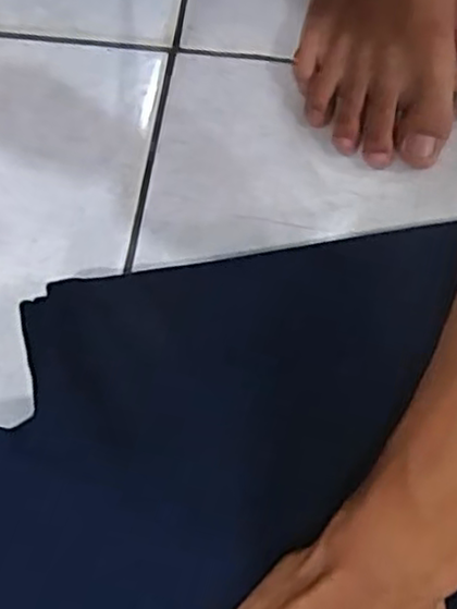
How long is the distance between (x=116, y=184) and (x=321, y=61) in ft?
0.467

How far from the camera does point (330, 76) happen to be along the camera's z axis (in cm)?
41.9

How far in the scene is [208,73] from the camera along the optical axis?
44.1 centimetres

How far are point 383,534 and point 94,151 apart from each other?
275 mm

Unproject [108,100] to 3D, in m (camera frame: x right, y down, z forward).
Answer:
(-0.073, -0.128, 0.452)

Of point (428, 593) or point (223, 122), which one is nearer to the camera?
point (428, 593)

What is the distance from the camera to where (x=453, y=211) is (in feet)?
1.321

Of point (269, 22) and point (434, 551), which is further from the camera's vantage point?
point (269, 22)

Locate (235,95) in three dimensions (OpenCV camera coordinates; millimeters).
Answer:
(5, -129, 437)

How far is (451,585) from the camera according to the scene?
0.991 ft

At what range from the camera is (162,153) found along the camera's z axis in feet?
1.428

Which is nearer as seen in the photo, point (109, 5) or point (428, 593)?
point (428, 593)

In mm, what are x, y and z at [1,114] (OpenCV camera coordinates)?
(-136, -118, 455)

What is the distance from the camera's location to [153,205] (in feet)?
1.407

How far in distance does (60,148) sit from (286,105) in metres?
0.139

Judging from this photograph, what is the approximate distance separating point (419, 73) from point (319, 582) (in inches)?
10.64

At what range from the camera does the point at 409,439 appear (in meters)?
0.281

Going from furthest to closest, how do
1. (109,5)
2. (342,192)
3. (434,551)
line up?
(109,5)
(342,192)
(434,551)

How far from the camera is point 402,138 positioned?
1.331 feet

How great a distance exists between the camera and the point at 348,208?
41.3 centimetres

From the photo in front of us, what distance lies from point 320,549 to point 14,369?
7.41 inches

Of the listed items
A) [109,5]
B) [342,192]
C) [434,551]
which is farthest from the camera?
[109,5]

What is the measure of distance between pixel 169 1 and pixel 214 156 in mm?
114
